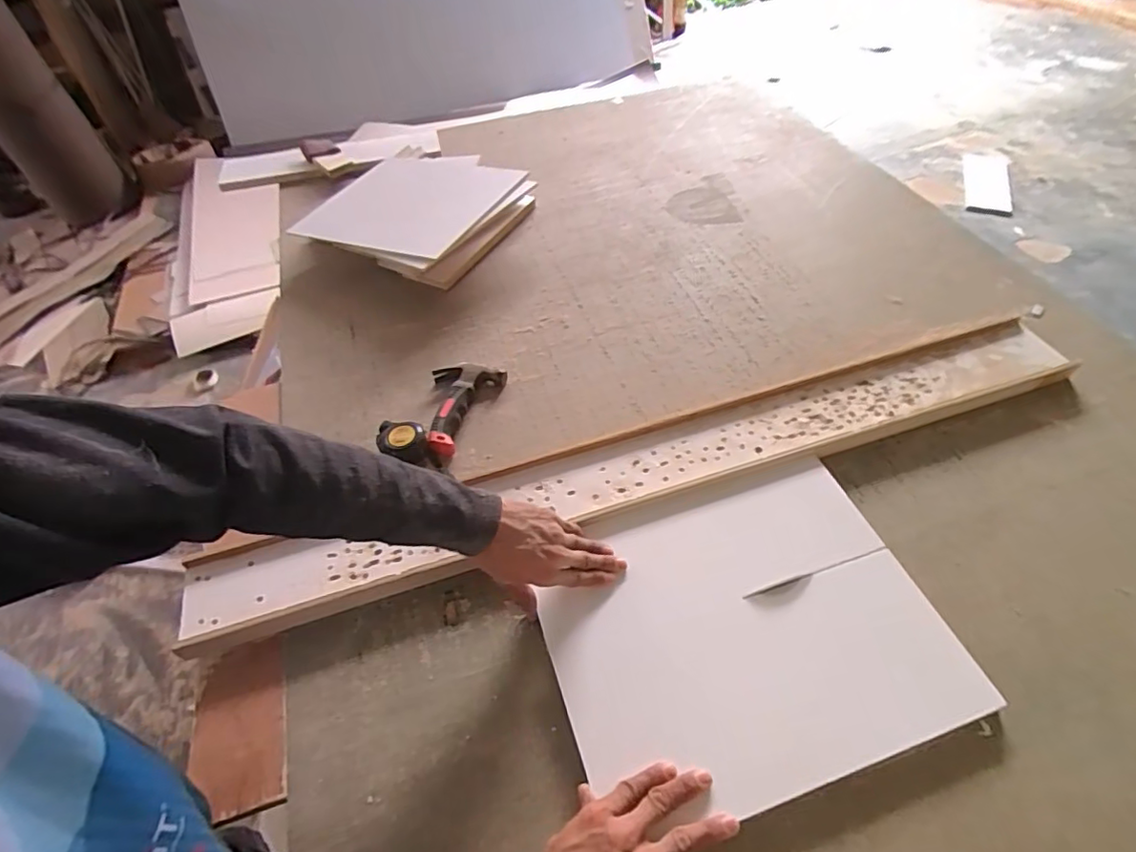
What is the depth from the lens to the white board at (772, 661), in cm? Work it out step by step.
Edge pixels: (586, 777), (947, 623)
True size across the view ≈ 40.7 cm
Apparent size = √((947 - 586)² + (777 - 623)²) = 392 px
Focal length ≈ 570 px
Depth = focal length · true size / apparent size = 570 · 40.7 / 392 = 59.2 cm
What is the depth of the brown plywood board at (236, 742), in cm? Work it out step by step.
Edge pixels: (236, 646), (241, 819)
True size across the view ≈ 17.4 cm
Apparent size = √((241 - 236)² + (819 - 646)²) = 173 px
Depth = focal length · true size / apparent size = 570 · 17.4 / 173 = 57.3 cm
